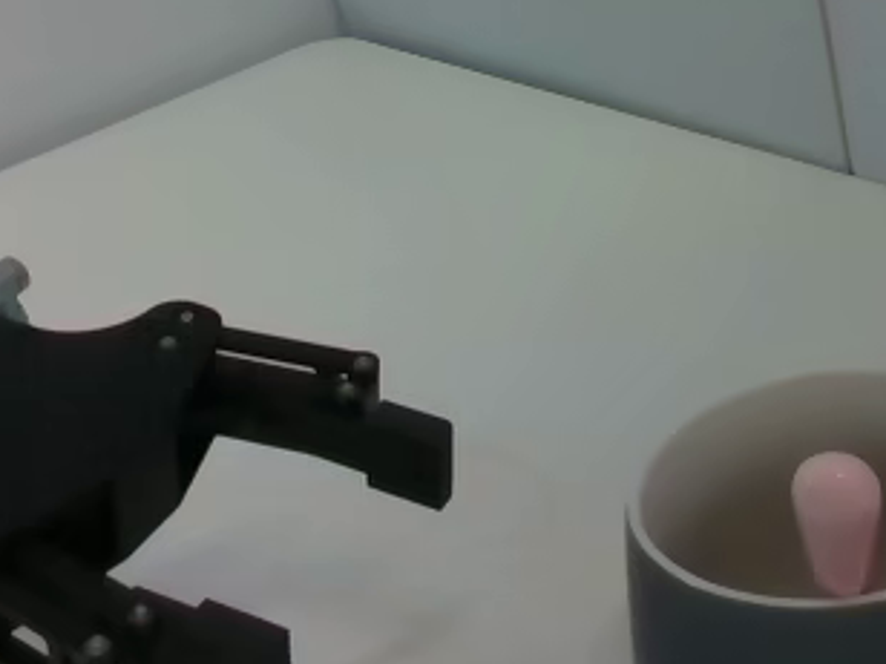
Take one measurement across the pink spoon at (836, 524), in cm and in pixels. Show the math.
True span: about 1.5 cm
Endpoints: (801, 524), (878, 524)
Span in pixels = 878 - 801 = 77 px
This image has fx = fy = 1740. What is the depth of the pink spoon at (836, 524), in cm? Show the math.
Distance = focal length * true span / span in pixels = 1740 * 1.5 / 77 = 33.9 cm
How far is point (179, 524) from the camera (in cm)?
53.6
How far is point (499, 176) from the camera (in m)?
0.729
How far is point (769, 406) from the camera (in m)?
0.364
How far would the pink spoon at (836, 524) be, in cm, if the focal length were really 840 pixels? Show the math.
Distance = focal length * true span / span in pixels = 840 * 1.5 / 77 = 16.4 cm
